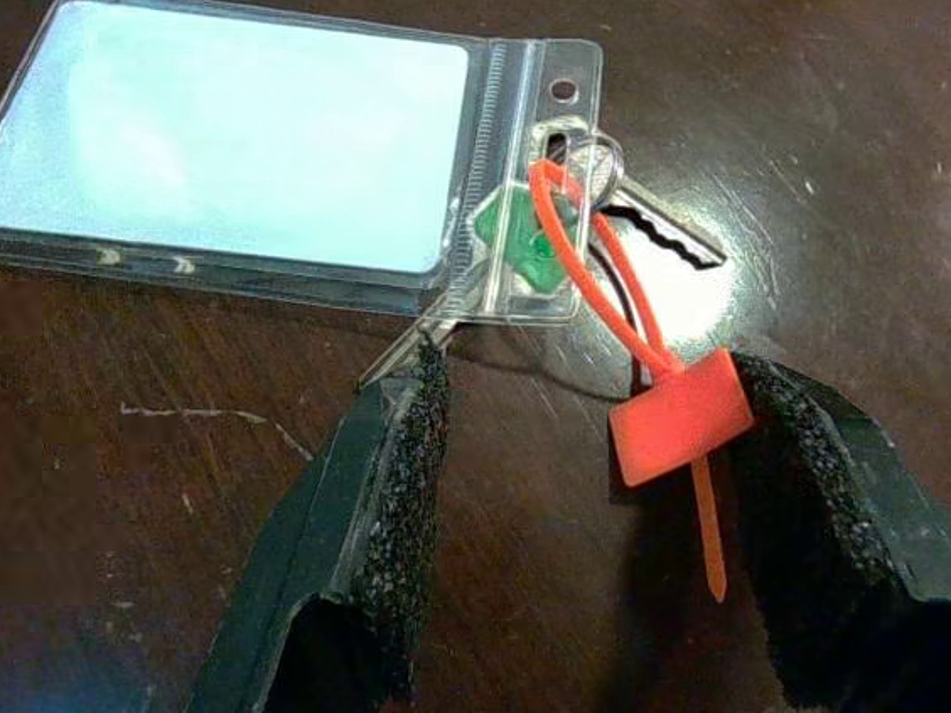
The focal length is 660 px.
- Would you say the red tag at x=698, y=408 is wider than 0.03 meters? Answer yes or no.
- No
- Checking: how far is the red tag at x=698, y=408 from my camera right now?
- 104 millimeters
